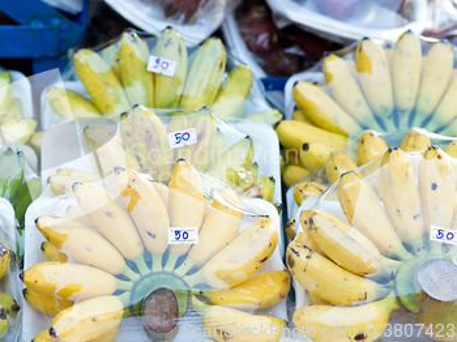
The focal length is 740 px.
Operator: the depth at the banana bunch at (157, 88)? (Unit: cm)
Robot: about 88.3cm
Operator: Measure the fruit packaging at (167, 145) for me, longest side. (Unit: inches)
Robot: about 9.7in
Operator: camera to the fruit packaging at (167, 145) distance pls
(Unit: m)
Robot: about 0.776m
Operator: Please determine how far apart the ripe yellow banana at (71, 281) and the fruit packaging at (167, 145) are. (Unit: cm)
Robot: about 20.4cm
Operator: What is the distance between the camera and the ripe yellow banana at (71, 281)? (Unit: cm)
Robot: about 63.7cm
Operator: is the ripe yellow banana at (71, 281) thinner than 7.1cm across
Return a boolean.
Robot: true
